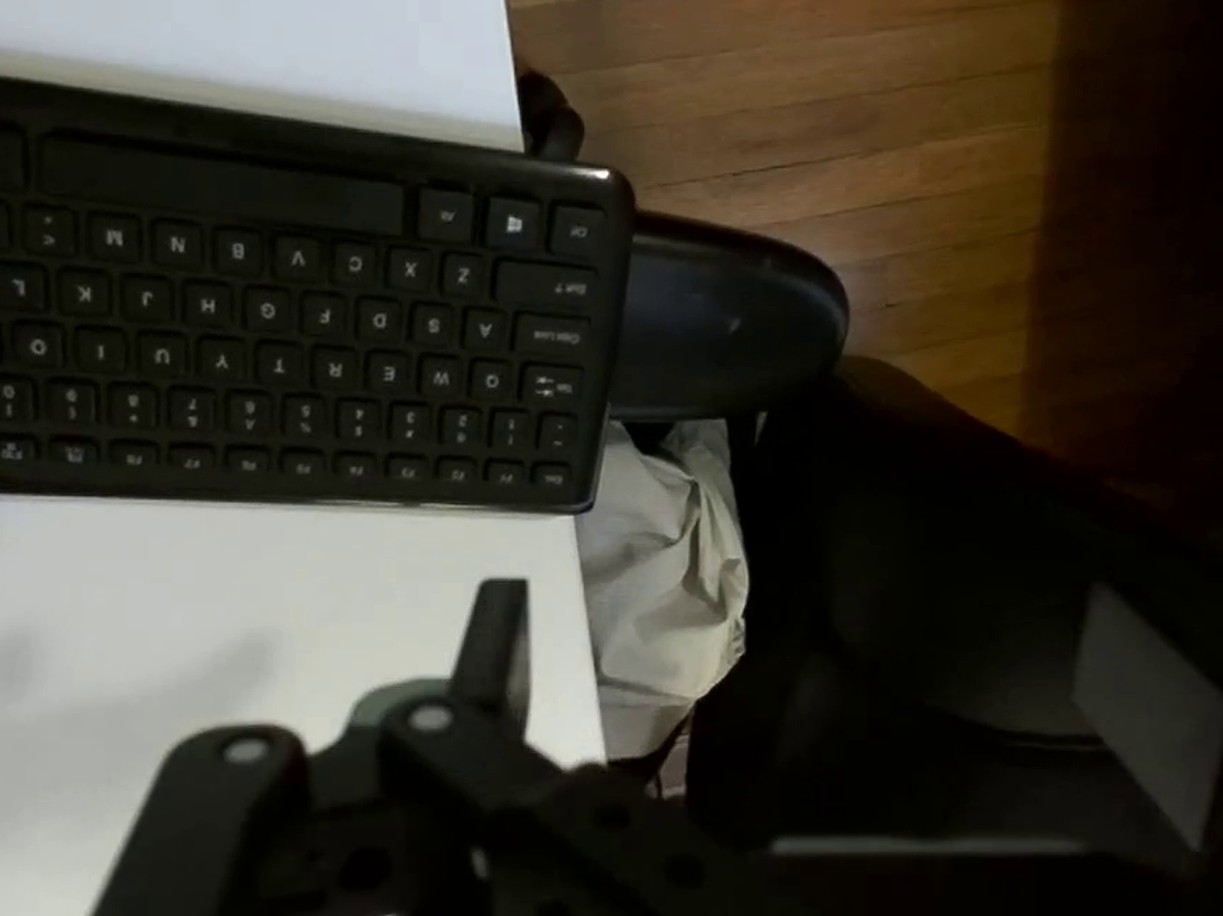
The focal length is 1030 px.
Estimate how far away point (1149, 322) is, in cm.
138.2
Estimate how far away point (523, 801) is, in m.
0.093
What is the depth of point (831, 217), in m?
1.206
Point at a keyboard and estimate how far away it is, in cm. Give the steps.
Position in the image: (66, 292)
Endpoints: (148, 496), (168, 104)
Span in the image = √((168 - 148)² + (496 - 104)²) = 393 px
Actual span ≈ 13.4 cm
Distance = focal length × actual span / span in the image = 1030 × 13.4 / 393 = 35.1 cm
